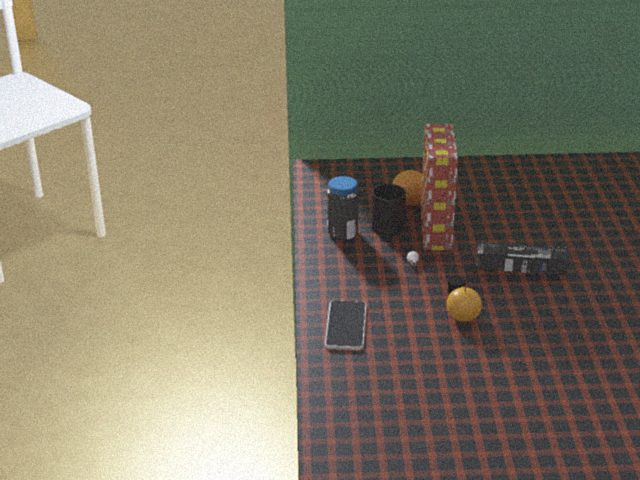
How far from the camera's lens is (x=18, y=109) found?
3347 millimetres

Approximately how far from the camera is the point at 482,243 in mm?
2227

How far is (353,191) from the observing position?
226.2 cm

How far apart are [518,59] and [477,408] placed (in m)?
1.037

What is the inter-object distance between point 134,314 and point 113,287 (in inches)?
6.55

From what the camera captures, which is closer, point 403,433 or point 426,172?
point 403,433

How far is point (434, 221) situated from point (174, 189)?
5.848 feet

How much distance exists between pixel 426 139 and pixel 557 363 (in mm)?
552

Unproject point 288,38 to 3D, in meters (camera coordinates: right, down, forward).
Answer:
(-0.073, -0.469, 2.531)

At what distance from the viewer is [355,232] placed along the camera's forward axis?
2316mm

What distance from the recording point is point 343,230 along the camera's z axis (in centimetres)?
229.8

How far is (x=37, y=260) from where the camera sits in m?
3.466

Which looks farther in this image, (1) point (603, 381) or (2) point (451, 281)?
(2) point (451, 281)

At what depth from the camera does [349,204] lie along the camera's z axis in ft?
7.440

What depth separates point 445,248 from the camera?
2.275m

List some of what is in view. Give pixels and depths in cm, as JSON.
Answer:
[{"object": "phone", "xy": [346, 325], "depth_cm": 204.3}, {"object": "mug", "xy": [388, 210], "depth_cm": 229.3}]

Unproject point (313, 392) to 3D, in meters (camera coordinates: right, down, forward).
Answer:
(-0.011, 0.265, 1.891)

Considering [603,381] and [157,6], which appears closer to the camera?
[603,381]
